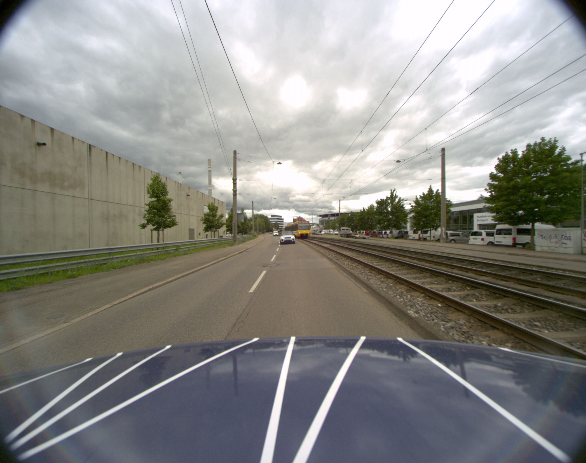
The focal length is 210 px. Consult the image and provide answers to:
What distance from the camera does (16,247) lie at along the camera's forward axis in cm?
1007

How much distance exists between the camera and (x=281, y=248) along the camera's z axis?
20548 mm

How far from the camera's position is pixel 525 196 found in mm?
15502

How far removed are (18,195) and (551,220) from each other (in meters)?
34.4

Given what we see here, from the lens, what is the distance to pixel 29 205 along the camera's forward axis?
10.6 metres

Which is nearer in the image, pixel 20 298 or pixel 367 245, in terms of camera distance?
pixel 20 298

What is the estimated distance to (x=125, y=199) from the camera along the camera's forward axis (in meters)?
16.7

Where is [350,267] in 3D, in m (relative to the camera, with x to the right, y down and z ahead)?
(2.38, 1.51, 8.64)

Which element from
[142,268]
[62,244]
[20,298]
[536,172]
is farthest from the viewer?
[536,172]

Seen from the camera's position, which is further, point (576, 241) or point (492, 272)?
point (576, 241)

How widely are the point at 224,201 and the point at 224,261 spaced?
3060 centimetres

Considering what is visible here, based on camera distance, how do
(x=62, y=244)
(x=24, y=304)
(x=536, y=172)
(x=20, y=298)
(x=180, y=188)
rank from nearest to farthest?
(x=24, y=304), (x=20, y=298), (x=62, y=244), (x=536, y=172), (x=180, y=188)

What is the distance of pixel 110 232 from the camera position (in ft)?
50.1

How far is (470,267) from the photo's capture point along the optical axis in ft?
27.8

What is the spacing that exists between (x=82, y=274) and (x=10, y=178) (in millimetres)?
7043

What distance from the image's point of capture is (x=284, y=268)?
31.4 feet

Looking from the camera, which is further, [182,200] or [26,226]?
[182,200]

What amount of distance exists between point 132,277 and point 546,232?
79.2 ft

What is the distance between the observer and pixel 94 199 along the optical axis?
14.1m

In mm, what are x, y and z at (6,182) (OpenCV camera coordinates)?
(-13399, -2270, 9763)

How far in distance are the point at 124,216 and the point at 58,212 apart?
15.1 ft

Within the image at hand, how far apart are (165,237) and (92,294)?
58.6 feet

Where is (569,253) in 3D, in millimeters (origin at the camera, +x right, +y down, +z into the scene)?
(17166, 1369, 12826)
